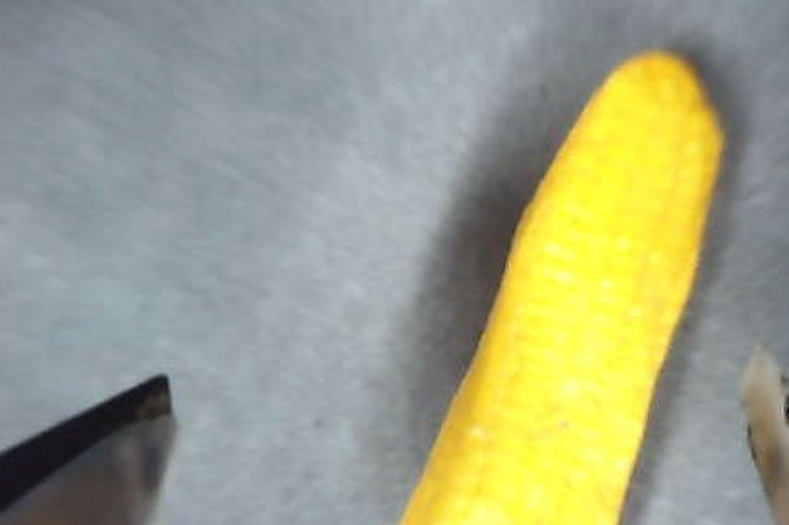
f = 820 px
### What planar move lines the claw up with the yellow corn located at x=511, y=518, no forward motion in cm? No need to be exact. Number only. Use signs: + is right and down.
1, 3

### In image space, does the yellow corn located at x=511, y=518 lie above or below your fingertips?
below

